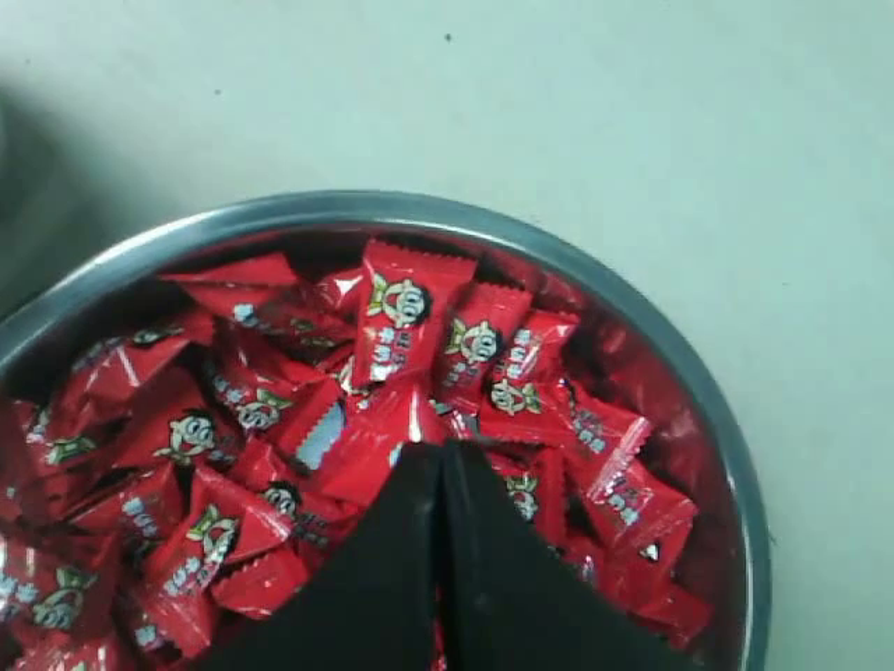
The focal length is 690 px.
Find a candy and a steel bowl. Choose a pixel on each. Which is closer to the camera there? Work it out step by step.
Candy: at (411, 287), depth: about 17.3 cm
Steel bowl: at (700, 453), depth: about 19.9 cm
Compare the depths: 17.3 < 19.9
Closer to the camera: candy
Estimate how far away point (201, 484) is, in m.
0.171
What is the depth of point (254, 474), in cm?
18.2
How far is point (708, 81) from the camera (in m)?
0.212
